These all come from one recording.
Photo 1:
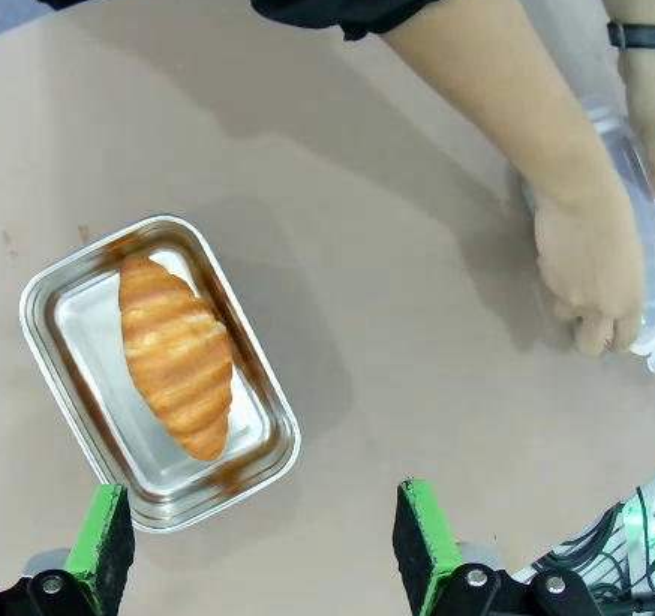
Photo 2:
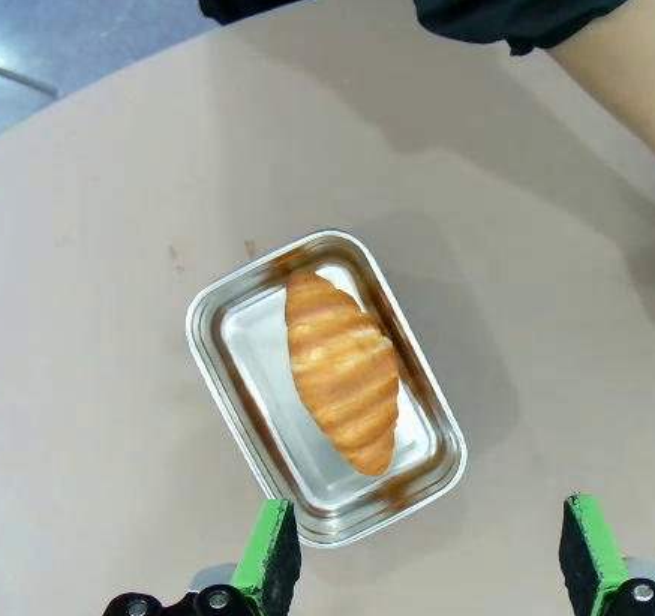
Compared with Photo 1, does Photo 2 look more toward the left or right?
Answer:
Left.
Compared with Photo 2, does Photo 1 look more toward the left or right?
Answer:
Right.
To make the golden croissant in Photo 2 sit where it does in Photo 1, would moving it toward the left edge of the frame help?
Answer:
Yes.
